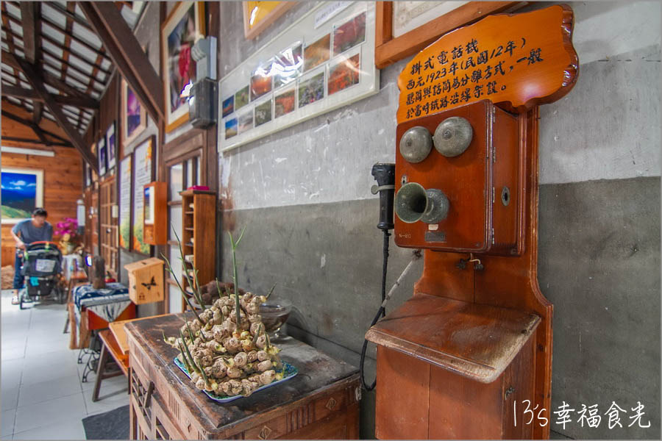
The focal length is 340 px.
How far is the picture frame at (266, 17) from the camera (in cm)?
190.5
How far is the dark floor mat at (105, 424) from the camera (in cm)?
250.0
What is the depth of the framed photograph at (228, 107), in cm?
221.7
